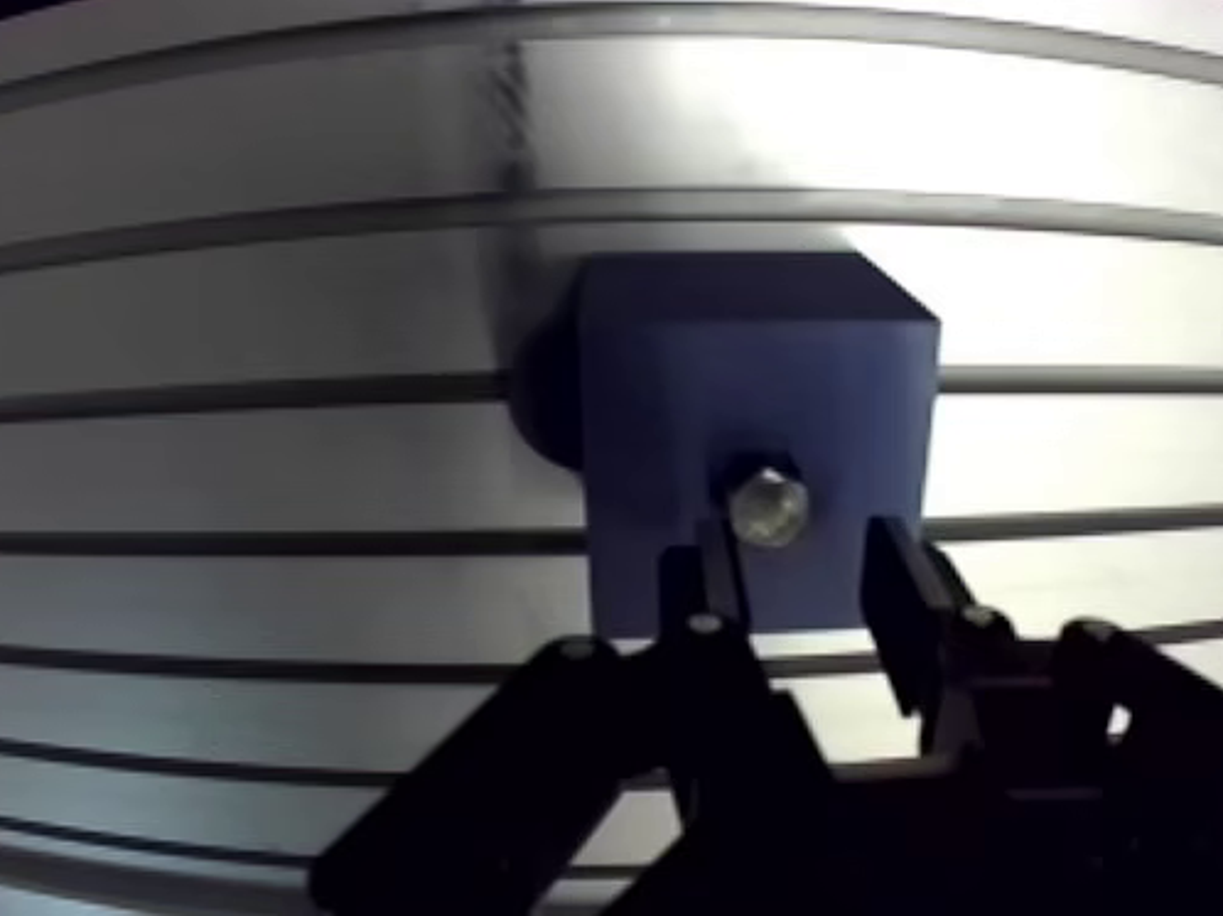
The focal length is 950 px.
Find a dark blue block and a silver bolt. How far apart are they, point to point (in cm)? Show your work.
Dark blue block: at (752, 352), depth ~ 18.5 cm
Silver bolt: at (769, 497), depth ~ 19.0 cm
Gap in the image plane ~ 2.9 cm
Depth gap = 19.0 - 18.5 = 0.5 cm
Straight-line distance = sqrt(gap in the image plane**2 + depth gap**2) = sqrt(2.9**2 + 0.5**2) = 2.9 cm
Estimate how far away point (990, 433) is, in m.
0.271
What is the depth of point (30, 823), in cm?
34.3
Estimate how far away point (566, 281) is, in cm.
24.9
